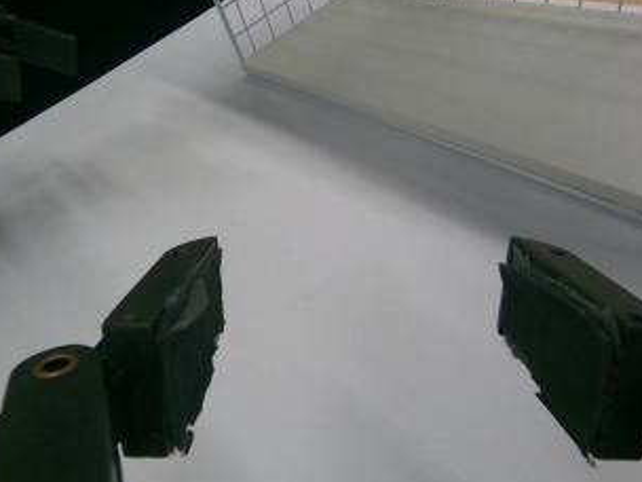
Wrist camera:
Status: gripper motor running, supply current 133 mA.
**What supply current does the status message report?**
The reported supply current is 133 mA.

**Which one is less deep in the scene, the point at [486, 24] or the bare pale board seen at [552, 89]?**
Looks like the bare pale board seen at [552, 89].

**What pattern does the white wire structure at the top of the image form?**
The wires form a grid pattern.

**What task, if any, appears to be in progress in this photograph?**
No clear task; nothing is being held.

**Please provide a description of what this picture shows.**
Two dark gripper fingers with worn pads are open above a smooth white surface, with a pale flat panel and white wire mesh towards the top.

